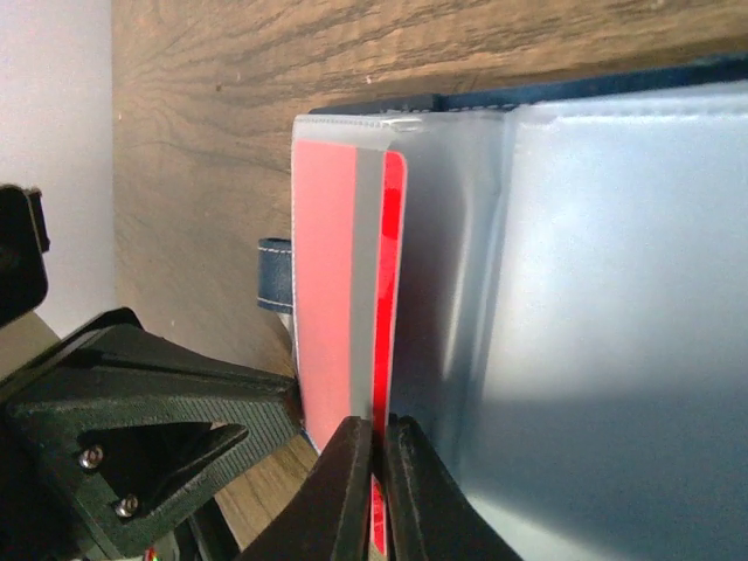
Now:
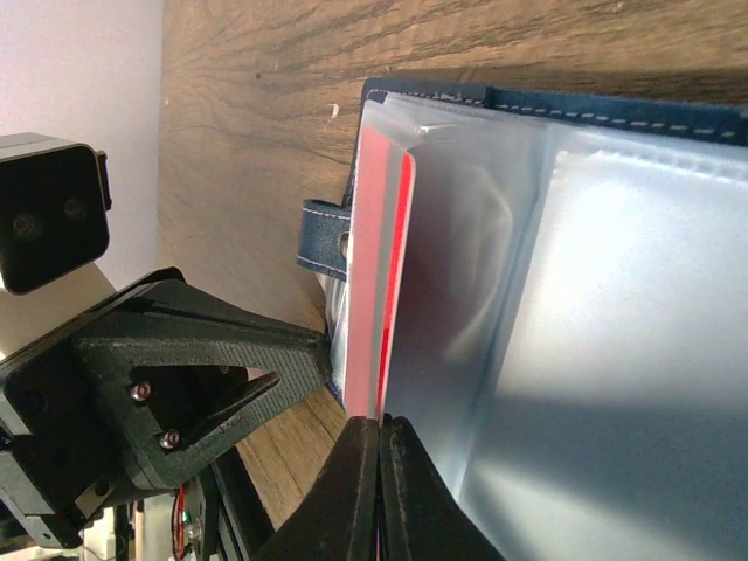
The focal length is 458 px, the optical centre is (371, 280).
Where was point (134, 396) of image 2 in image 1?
[84, 464]
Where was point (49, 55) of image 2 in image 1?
out of view
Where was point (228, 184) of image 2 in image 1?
[190, 204]
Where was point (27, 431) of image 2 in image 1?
out of view
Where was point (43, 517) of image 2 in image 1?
out of view
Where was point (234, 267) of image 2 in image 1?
[200, 294]
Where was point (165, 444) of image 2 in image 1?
[122, 512]
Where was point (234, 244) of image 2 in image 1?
[199, 270]
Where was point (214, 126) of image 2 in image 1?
[172, 142]
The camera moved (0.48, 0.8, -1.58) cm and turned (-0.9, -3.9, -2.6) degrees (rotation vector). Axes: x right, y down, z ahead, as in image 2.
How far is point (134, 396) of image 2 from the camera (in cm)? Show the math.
Match in image 1: (84, 464)
Lens distortion: small
With the camera's turn undone = (84, 464) rotated by (0.9, 3.9, 2.6) degrees = (120, 437)
Shift in y = 437 - 396 = 41 px
Pixels from centre = 437 - 280 = 157 px
Depth = (focal length * move down - pixels from centre * move ahead) / shift = (458 * 0.8 - 157 * (-1.58)) / 41 = (366.4 - (-248.06)) / 41 = 614.46 / 41 = 15.0 cm
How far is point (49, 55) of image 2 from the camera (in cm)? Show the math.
Match in image 1: out of view, so can't triangulate
Estimated depth: about 50.5 cm
